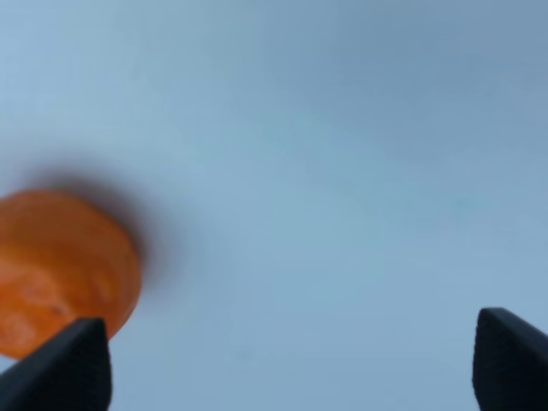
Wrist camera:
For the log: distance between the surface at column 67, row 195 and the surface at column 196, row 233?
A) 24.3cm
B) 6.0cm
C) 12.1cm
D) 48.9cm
B
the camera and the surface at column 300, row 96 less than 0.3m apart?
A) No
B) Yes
B
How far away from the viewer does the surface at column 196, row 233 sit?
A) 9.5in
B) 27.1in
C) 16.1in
A
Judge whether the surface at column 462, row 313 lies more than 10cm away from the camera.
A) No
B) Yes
B
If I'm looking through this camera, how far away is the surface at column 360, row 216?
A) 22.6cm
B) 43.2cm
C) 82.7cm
A
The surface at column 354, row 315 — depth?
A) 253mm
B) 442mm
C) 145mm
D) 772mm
A
